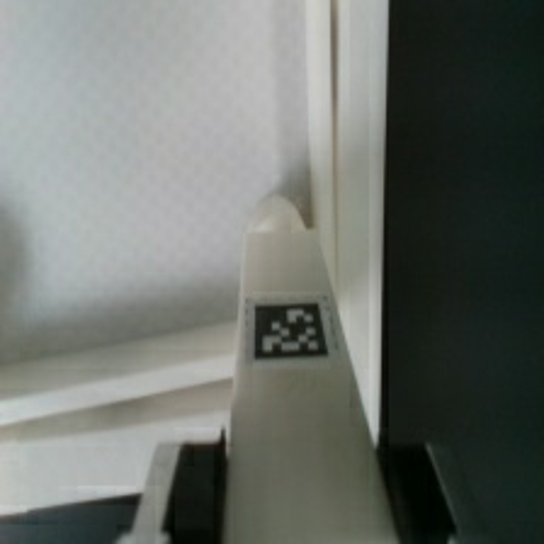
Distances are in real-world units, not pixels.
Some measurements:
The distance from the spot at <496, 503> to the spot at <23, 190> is 0.280 meters.
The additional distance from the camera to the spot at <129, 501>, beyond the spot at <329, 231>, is 0.041 meters.
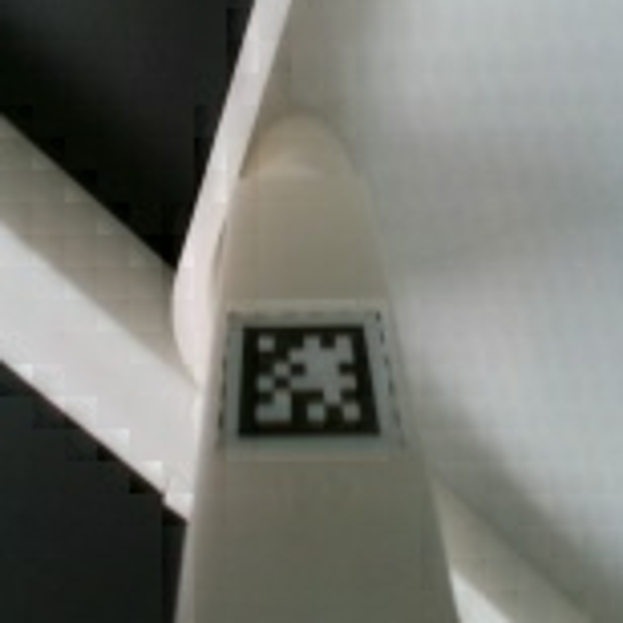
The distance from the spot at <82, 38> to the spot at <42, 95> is 0.015 meters.
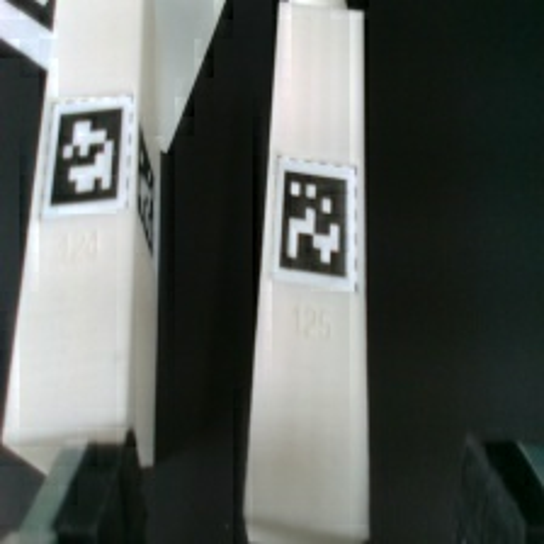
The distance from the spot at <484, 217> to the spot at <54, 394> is 0.154 meters.
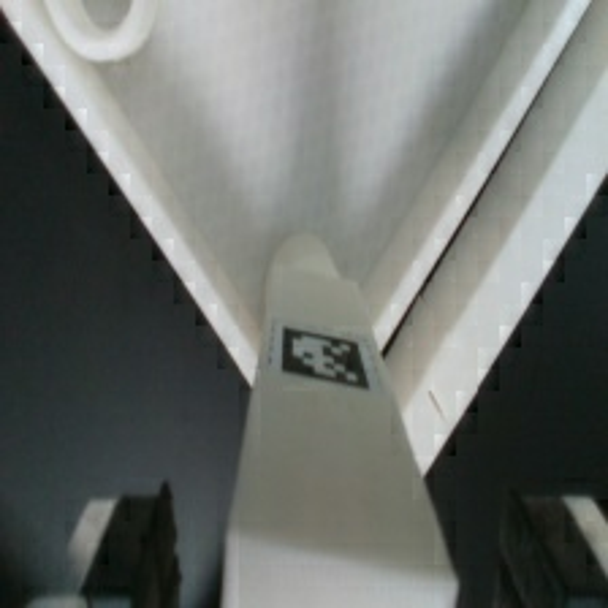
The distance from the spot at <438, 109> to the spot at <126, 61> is 0.129 meters.
